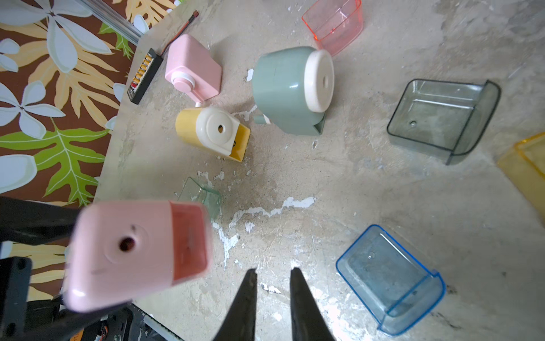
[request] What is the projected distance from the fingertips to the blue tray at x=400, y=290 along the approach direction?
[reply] 38 millimeters
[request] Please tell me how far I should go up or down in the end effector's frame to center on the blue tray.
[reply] 66 millimeters down
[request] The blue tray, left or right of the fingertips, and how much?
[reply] 106 millimeters to the right
